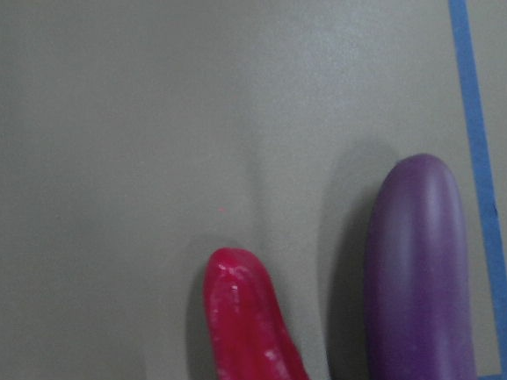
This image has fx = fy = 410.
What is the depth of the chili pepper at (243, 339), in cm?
16.0
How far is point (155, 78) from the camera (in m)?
0.184
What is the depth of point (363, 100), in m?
0.196
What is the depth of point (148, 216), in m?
0.178
